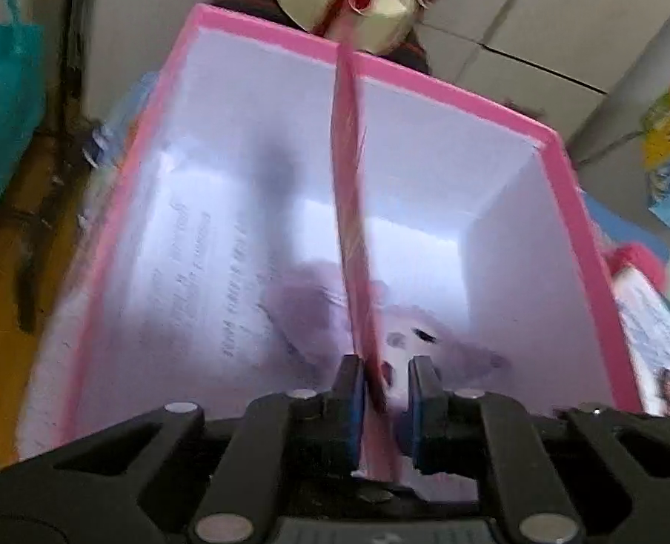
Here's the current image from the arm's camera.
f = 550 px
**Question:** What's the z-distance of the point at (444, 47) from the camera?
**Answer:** About 957 mm.

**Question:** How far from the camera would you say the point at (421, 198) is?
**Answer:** About 332 mm.

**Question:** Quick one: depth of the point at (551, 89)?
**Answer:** About 1055 mm.

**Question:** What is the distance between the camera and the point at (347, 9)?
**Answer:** About 650 mm.

